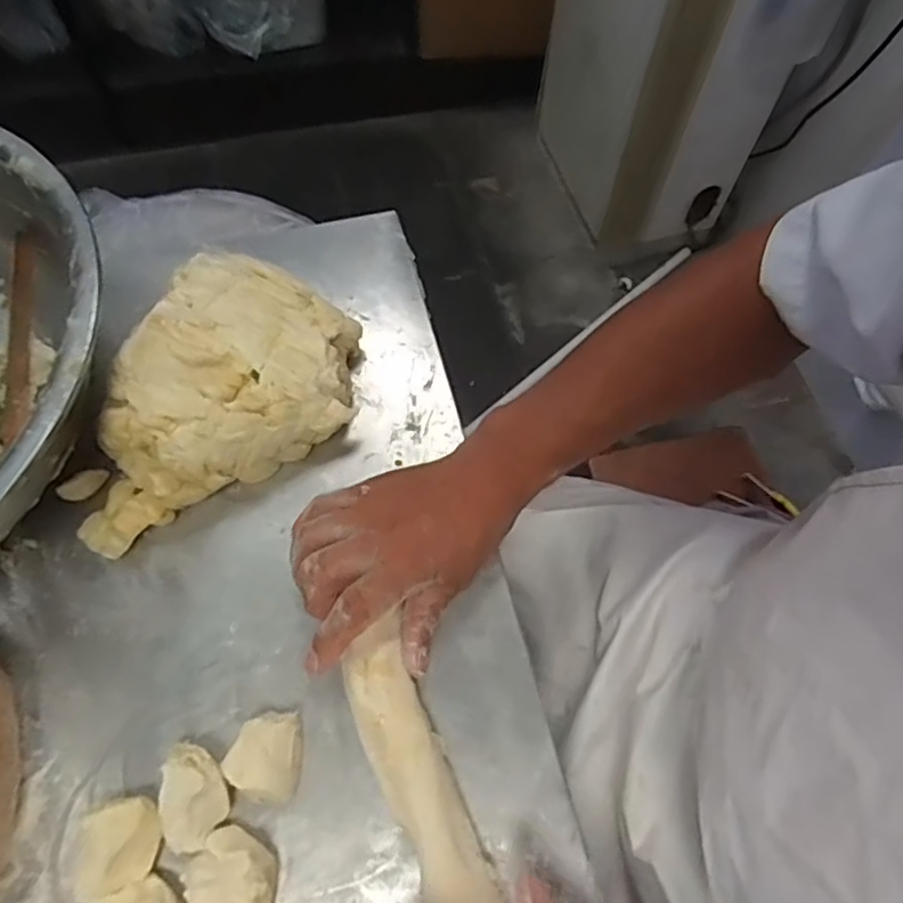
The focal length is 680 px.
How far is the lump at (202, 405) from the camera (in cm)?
46.5
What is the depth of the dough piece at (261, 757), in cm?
39.2
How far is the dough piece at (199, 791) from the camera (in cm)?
37.5
